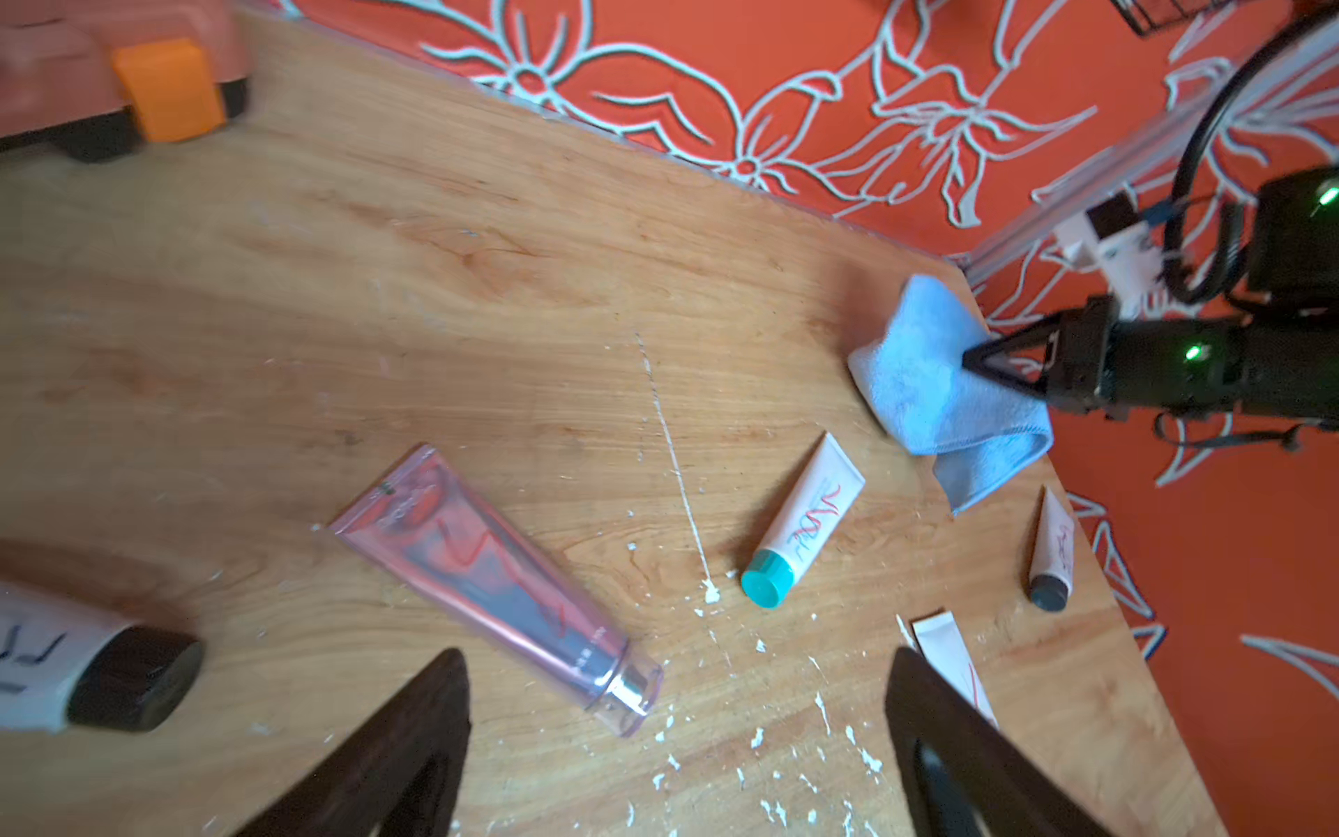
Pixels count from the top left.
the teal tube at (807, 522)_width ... 3.9 cm
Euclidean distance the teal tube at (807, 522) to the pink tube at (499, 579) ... 19.9 cm
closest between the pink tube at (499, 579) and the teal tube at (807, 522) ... The pink tube
